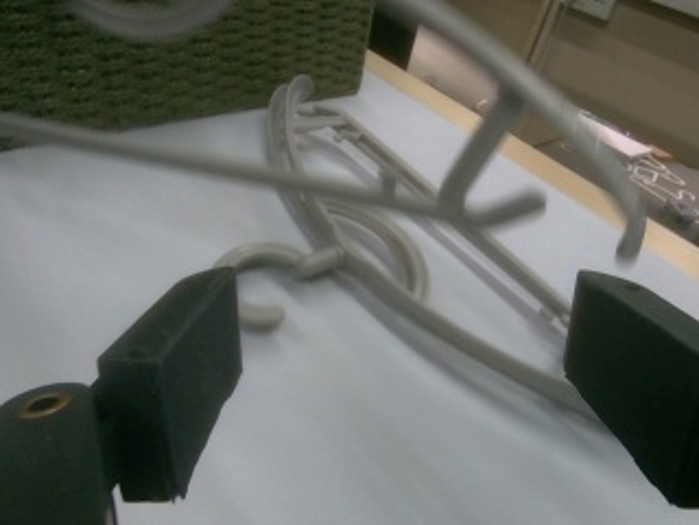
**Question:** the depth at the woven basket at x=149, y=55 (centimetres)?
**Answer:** Depth: 38.2 cm.

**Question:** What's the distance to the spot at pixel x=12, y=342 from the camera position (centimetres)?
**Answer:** I'd estimate 24.3 cm.

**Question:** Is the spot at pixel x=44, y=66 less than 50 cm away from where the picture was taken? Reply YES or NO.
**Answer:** YES

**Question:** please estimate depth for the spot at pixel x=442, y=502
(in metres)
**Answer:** 0.216 m or so.

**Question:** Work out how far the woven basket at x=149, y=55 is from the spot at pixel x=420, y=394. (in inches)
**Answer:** About 13.1 in.

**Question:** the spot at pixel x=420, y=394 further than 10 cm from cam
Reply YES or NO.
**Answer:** YES

